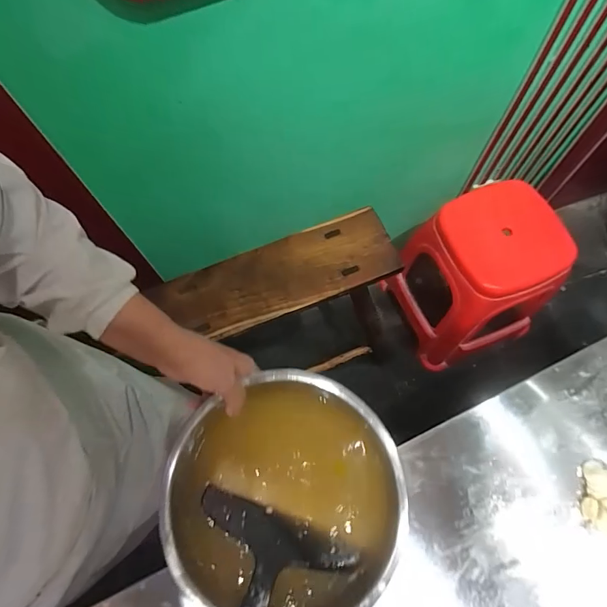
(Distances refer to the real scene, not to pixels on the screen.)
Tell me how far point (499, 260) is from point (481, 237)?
7.9 cm

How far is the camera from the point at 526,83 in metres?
0.88

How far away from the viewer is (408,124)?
0.91 meters

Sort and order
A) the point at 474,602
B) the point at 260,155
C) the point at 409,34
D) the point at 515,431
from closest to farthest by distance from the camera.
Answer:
the point at 474,602, the point at 515,431, the point at 409,34, the point at 260,155

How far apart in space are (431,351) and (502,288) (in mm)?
385

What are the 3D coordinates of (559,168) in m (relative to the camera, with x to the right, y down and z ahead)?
(0.728, -0.384, 1.200)

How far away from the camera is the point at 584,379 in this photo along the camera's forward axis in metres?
0.60

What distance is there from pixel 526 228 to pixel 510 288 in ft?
0.51

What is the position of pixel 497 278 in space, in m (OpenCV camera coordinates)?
(0.467, -0.060, 1.012)

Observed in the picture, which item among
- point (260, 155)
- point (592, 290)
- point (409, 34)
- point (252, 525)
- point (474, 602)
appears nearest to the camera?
point (252, 525)

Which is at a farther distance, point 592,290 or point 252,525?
point 592,290

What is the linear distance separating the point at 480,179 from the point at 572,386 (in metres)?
0.75

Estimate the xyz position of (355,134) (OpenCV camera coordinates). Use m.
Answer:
(0.113, -0.368, 0.918)

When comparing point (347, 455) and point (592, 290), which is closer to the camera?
point (347, 455)

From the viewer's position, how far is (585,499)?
0.54 m

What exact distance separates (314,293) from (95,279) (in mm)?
516

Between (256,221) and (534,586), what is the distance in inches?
35.89

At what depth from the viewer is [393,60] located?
76.2 cm

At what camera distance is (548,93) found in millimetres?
932

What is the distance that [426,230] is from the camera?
1130 millimetres

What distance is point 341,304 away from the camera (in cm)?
151.7

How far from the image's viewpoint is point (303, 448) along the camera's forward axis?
489 millimetres

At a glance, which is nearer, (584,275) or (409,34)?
(409,34)
